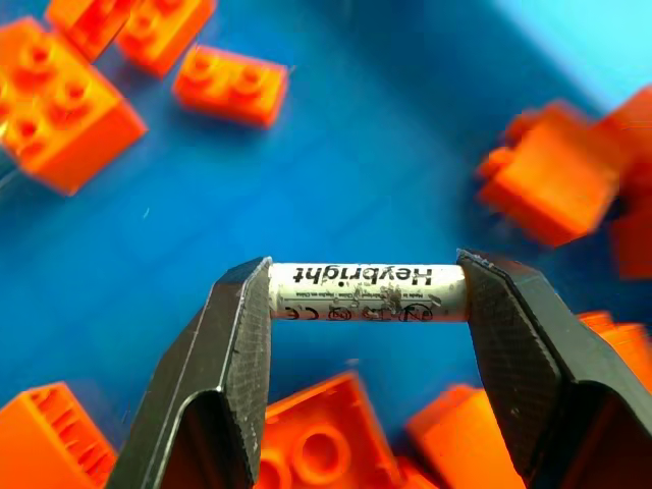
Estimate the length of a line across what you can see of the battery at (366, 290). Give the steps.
Actual size: about 1.4 cm
Edges: (366, 320), (367, 264)
Apparent size = sqrt((367 - 366)^2 + (320 - 264)^2) = 56 px
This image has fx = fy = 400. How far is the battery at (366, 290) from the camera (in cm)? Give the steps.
Depth = focal length * actual size / apparent size = 400 * 1.4 / 56 = 10.0 cm
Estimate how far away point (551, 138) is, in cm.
11.7
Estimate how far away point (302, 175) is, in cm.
13.0
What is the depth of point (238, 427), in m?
0.064
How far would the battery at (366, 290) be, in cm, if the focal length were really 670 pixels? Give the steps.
Depth = focal length * actual size / apparent size = 670 * 1.4 / 56 = 16.7 cm
